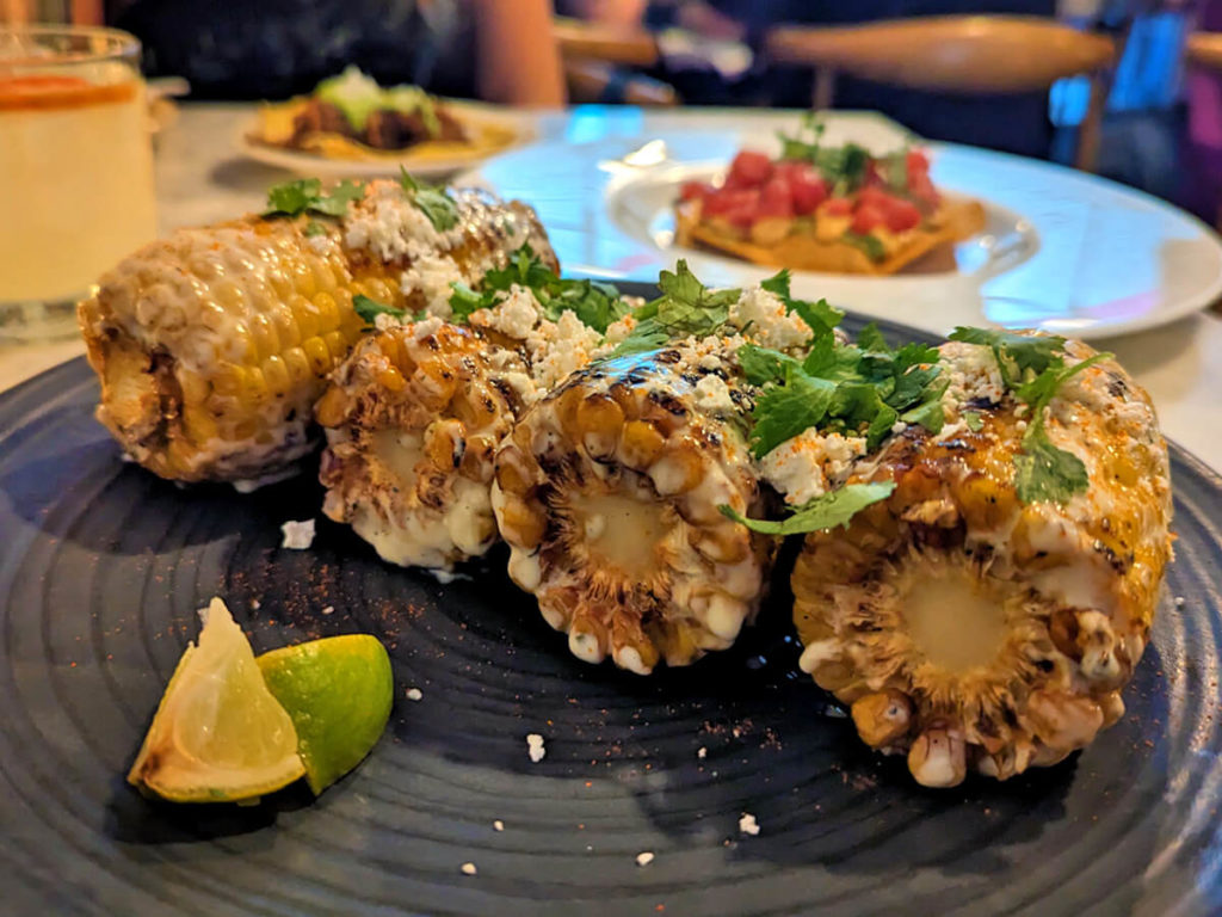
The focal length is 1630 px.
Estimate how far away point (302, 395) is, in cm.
36.7
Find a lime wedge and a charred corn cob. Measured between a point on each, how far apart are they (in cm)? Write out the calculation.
Lime wedge: at (217, 724), depth ≈ 29.1 cm
Charred corn cob: at (269, 321), depth ≈ 35.8 cm
Difference across the image ≈ 7.7 cm
Depth difference = 35.8 - 29.1 = 6.7 cm
Total distance = sqrt(difference across the image^2 + depth difference^2) = sqrt(7.7^2 + 6.7^2) = 10.2 cm
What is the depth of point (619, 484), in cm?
31.8
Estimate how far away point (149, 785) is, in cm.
28.5
